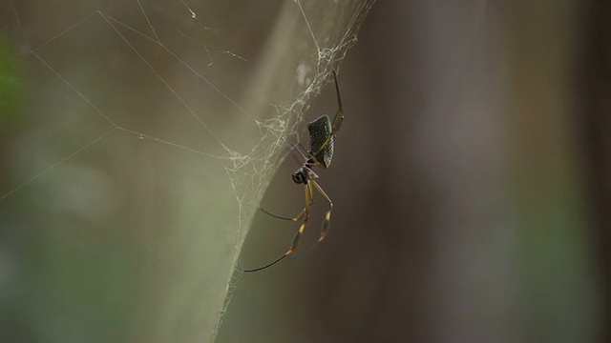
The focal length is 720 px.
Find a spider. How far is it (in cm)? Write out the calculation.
Pixel: (307, 173)
Edges: (279, 261), (334, 70)
Size in the image = sqrt((334 - 279)**2 + (261 - 70)**2) = 199 px
Real size ~ 9.2 cm
Depth = focal length * real size / size in the image = 720 * 9.2 / 199 = 33.3 cm
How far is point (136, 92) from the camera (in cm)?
30.8
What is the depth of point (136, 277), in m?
0.320
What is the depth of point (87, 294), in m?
0.312
